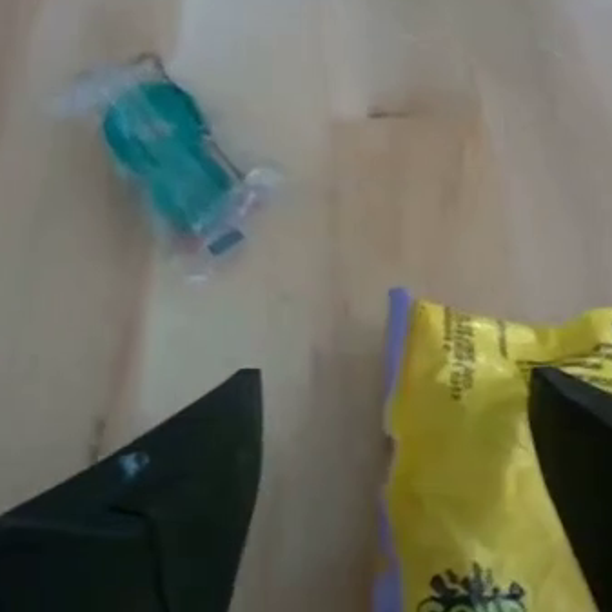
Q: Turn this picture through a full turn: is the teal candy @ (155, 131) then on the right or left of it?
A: left
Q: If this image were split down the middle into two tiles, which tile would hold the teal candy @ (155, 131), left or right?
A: left
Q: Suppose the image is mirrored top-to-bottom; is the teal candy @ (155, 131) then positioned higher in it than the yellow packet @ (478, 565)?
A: no
